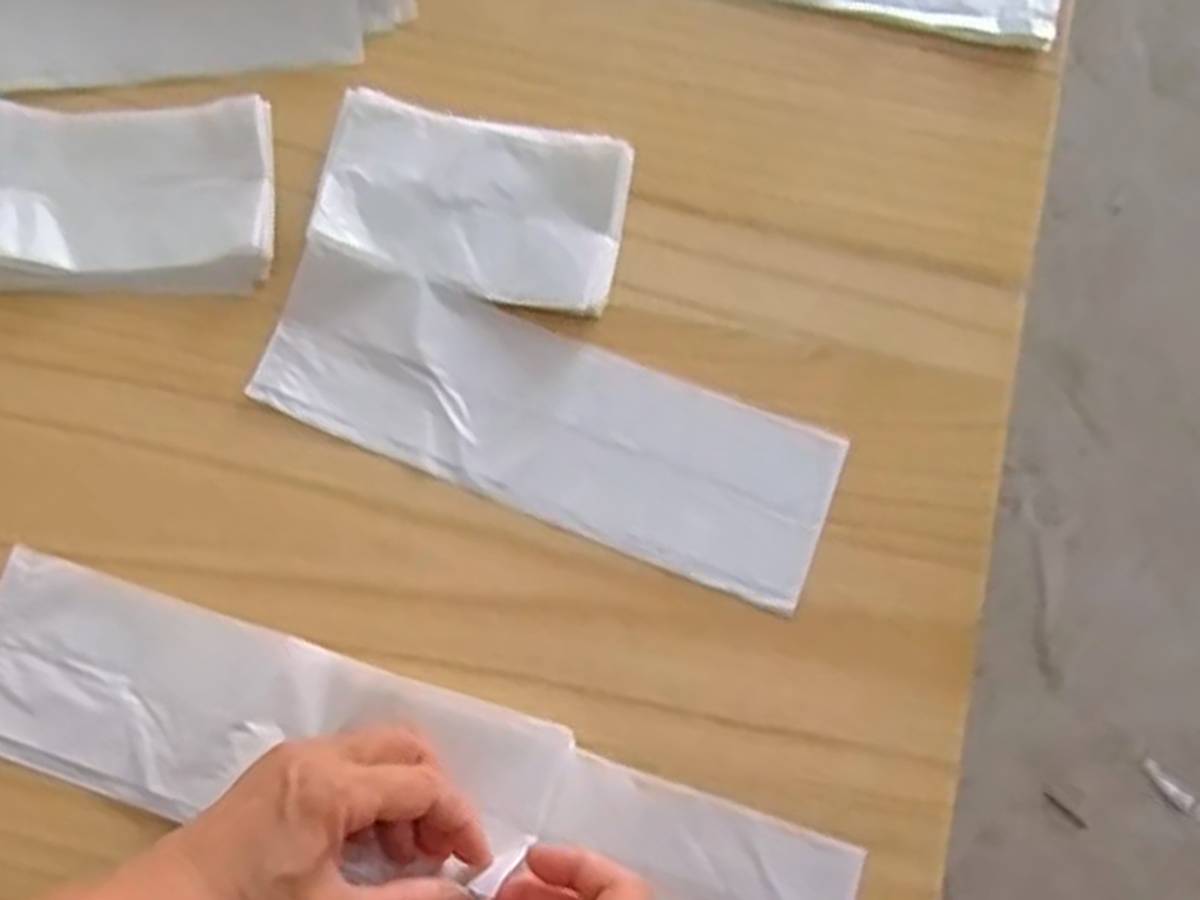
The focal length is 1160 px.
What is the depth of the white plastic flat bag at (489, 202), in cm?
51.6
